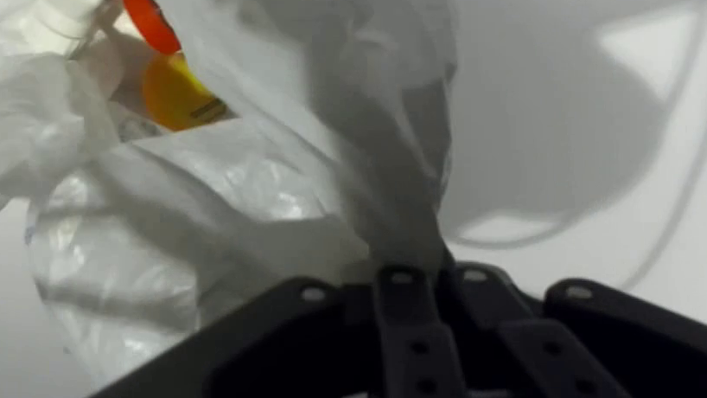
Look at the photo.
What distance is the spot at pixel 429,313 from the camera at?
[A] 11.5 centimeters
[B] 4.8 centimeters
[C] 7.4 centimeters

[A] 11.5 centimeters

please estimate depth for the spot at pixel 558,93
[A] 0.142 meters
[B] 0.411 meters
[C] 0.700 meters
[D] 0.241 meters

[B] 0.411 meters

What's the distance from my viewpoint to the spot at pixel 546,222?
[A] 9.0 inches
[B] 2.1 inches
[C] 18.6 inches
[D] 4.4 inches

[C] 18.6 inches

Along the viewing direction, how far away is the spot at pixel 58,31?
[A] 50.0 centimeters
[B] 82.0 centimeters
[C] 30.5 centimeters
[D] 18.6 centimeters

[C] 30.5 centimeters

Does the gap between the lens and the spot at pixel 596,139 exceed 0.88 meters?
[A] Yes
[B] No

[B] No

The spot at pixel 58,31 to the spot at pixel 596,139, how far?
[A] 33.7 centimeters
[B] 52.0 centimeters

[A] 33.7 centimeters

